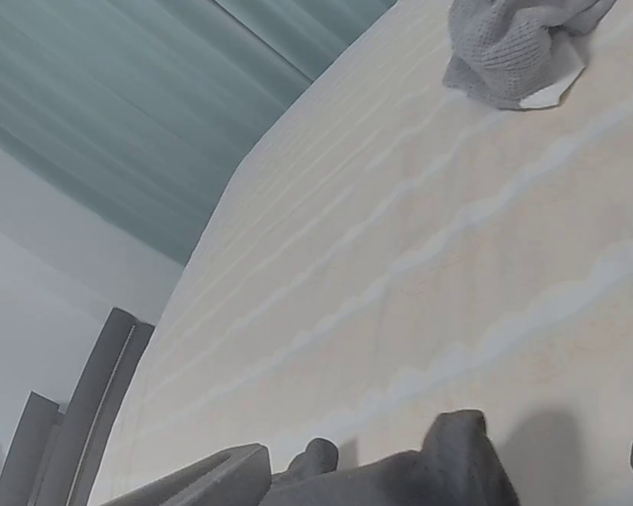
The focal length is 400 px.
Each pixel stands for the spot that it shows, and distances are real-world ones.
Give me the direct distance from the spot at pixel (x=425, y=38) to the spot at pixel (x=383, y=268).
about 39.5cm
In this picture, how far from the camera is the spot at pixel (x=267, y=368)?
about 32.0cm
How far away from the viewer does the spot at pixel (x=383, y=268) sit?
about 25.0cm
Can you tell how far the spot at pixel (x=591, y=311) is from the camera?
about 11.5cm
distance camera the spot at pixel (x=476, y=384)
about 14.4cm
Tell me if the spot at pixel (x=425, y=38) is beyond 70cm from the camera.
no
